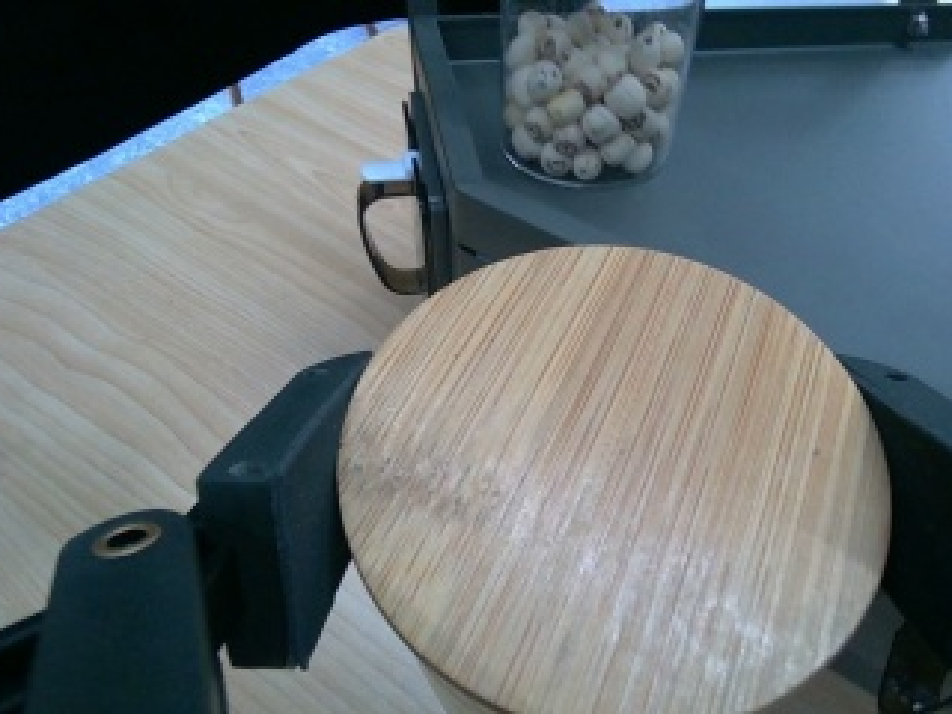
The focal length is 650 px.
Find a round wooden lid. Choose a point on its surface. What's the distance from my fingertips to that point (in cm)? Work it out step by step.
Where the fingertips would meet: at (588, 394), depth ≈ 11.2 cm
Round wooden lid: at (614, 480), depth ≈ 6.6 cm
Forward = object depth − fingertip depth = 6.6 − 11.2 = -4.6 cm
Right of the fingertips ≈ -0.1 cm
Down from the fingertips ≈ 0.6 cm
Total distance = √(forward² + right² + down²) = √((-4.6)² + (-0.1)² + 0.6²) = 4.6 cm
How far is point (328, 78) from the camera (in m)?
0.502
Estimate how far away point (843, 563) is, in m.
0.061
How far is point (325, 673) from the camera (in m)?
0.239
